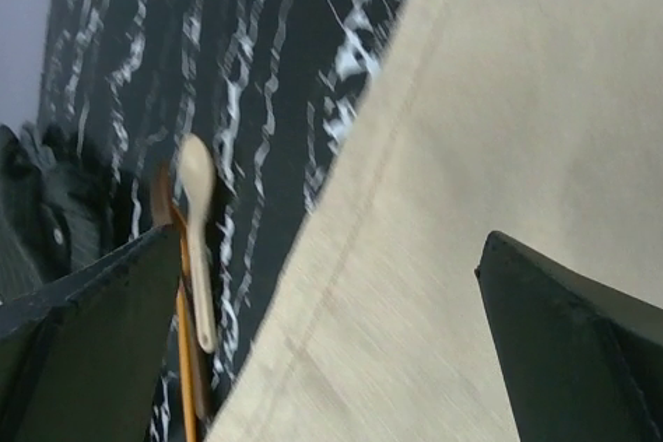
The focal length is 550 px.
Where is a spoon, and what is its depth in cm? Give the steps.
Location: (195, 162)
Opposite edges: (196, 136), (198, 340)
Apparent size = sqrt((198 - 196)^2 + (340 - 136)^2) = 204 px
Actual size ≈ 12.8 cm
Distance = focal length * actual size / apparent size = 550 * 12.8 / 204 = 34.5 cm
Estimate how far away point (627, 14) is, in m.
0.172
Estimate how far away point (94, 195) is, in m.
0.451
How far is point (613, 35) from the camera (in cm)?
17.5
